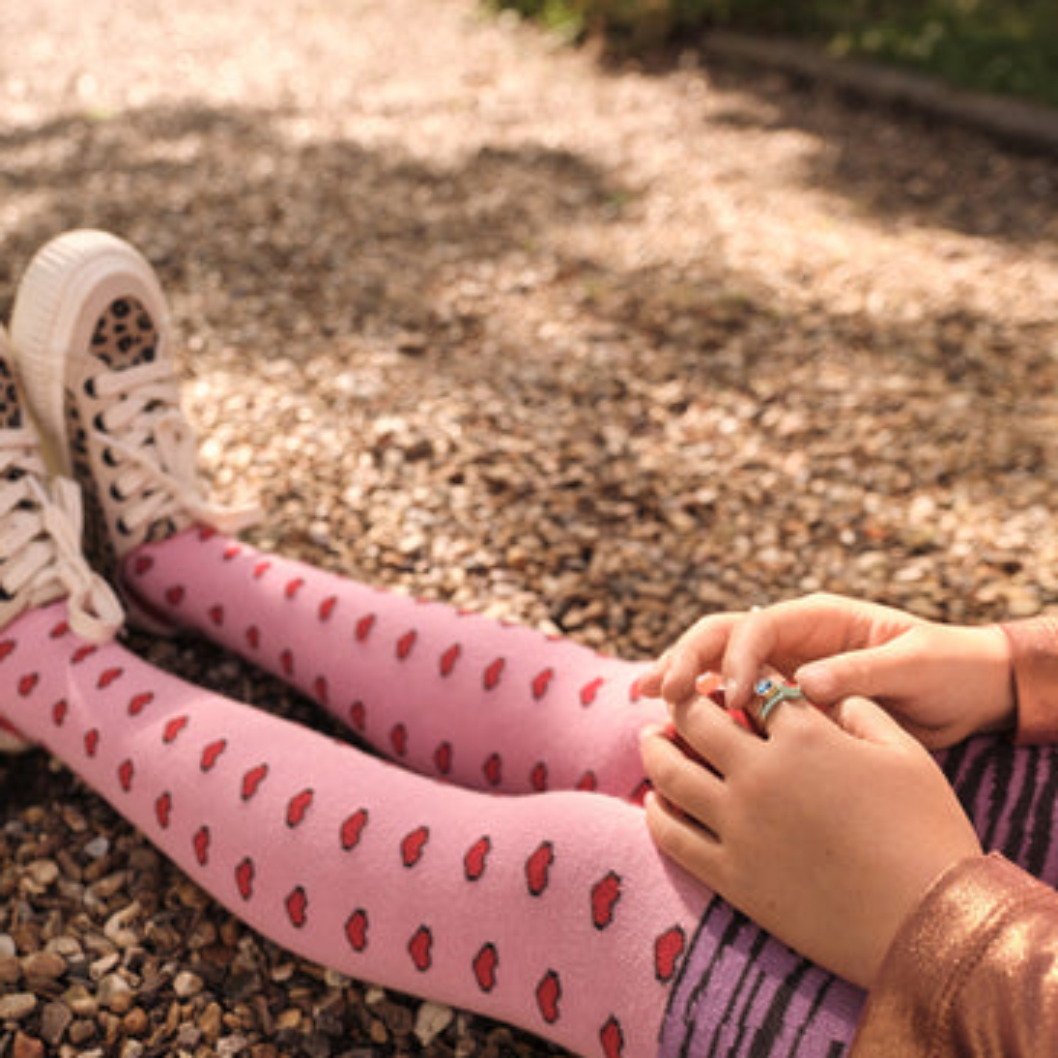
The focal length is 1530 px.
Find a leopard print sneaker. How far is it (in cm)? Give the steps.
Location: (111, 392)
Edges: (65, 236), (155, 627)
Apparent span = sqrt((155 - 65)^2 + (627 - 236)^2) = 401 px
Actual span ≈ 19.0 cm
Depth = focal length * actual span / apparent span = 1530 * 19.0 / 401 = 72.5 cm
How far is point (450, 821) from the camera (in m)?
0.549
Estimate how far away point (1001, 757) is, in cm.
52.3
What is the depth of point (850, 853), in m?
0.457
